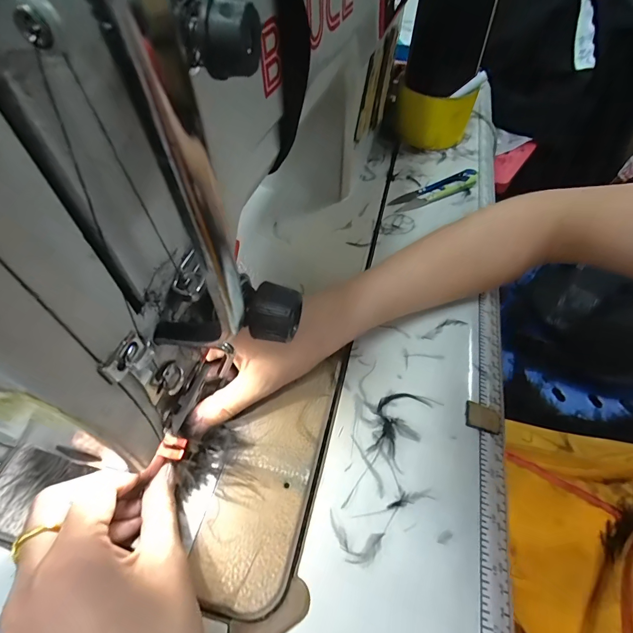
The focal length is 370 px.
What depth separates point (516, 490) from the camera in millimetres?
378

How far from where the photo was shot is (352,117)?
0.302 m

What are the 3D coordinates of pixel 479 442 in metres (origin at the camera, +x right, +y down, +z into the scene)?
(0.104, 0.080, 0.234)

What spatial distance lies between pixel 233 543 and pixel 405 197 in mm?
327

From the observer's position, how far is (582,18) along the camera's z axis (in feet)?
3.199

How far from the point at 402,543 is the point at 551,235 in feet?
0.753

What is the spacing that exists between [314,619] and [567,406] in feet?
1.774

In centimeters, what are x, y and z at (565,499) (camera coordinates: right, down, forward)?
(24.3, 17.9, 35.9)

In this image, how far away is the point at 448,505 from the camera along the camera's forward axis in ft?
0.691

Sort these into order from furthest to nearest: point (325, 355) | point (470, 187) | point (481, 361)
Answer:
1. point (470, 187)
2. point (481, 361)
3. point (325, 355)

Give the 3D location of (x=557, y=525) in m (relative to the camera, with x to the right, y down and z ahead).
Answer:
(0.230, 0.199, 0.350)

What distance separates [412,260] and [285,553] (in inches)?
8.00

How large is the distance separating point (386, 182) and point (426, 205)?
0.174 feet

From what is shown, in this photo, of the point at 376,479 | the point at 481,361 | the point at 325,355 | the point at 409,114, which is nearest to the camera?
the point at 376,479

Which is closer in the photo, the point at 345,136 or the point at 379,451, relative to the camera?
the point at 379,451

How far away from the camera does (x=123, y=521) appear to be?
194mm

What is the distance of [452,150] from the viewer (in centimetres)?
41.9

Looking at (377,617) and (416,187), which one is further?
(416,187)

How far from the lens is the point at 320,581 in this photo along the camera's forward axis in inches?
7.49

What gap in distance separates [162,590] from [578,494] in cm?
38.5

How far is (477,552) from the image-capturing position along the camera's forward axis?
7.83 inches

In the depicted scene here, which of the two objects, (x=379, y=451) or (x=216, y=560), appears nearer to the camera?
(x=216, y=560)

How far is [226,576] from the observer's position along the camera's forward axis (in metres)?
0.190
